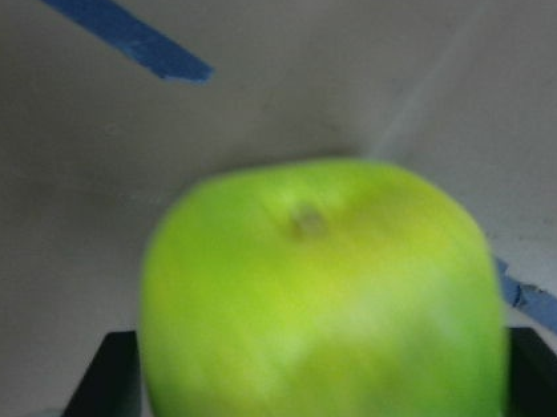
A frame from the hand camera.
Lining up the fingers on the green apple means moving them 0.1 centimetres to the right and 1.5 centimetres up.
